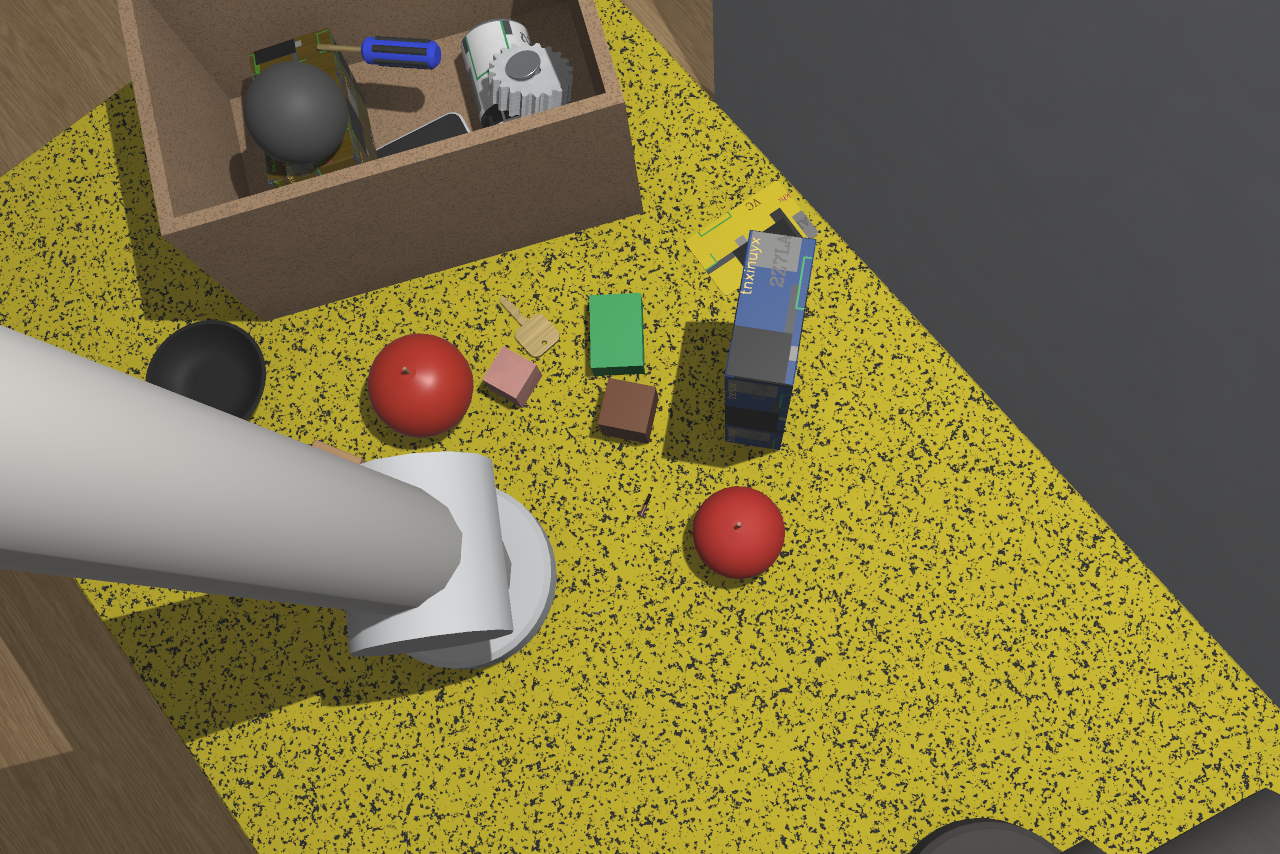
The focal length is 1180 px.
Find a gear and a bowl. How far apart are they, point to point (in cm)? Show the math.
Gear: pixel (531, 88), depth: about 83.0 cm
Bowl: pixel (211, 366), depth: about 89.0 cm
Gap in the image plane: about 31.3 cm
Depth gap = 89.0 - 83.0 = 6.0 cm
Total distance = sqrt(gap in the image plane^2 + depth gap^2) = sqrt(31.3^2 + 6.0^2) = 31.9 cm
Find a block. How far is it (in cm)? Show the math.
Pixel: (617, 334)
Opposite edges: (615, 294), (618, 374)
Size in pixels = sqrt((618 - 615)^2 + (374 - 294)^2) = 80 px
Actual size: about 6.0 cm
Distance = focal length * actual size / size in pixels = 1180 * 6.0 / 80 = 88.5 cm
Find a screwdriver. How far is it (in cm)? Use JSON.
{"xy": [394, 52], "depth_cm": 83.5}
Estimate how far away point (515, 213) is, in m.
0.840
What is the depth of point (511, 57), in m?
0.839
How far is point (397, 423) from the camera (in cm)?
82.1
